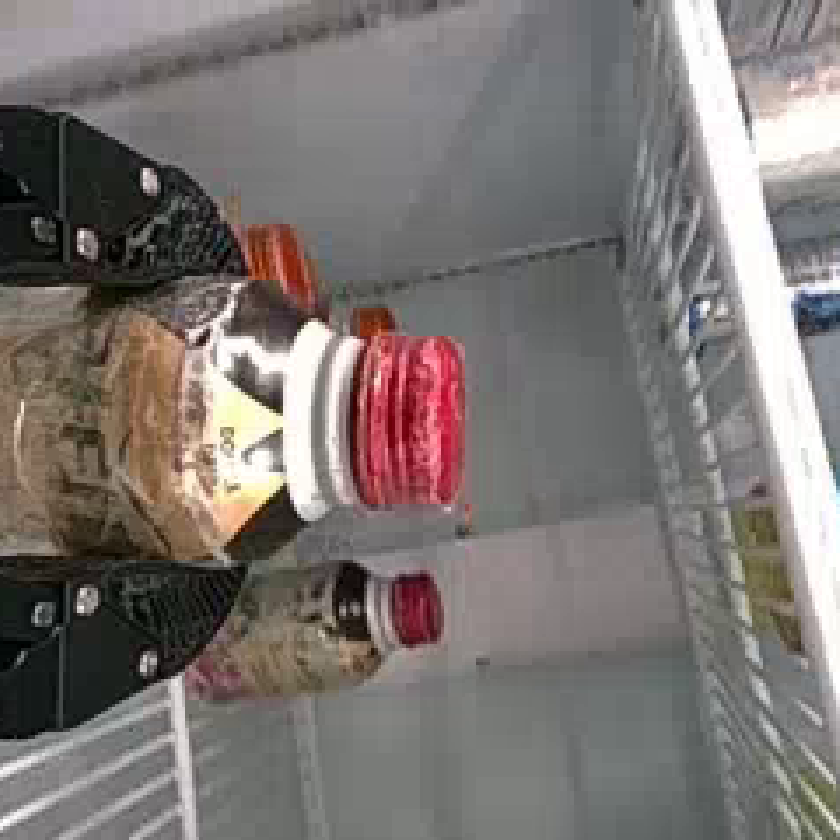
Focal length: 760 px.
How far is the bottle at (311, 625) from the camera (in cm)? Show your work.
Physical size ≈ 6.2 cm
Edge pixels: (304, 571), (321, 692)
Apparent size = √((321 − 304)² + (692 − 571)²) = 122 px
Depth = focal length × physical size ÷ apparent size = 760 × 6.2 ÷ 122 = 38.6 cm
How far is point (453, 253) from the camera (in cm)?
51.7
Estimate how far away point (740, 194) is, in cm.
20.4
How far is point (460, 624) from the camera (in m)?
0.535
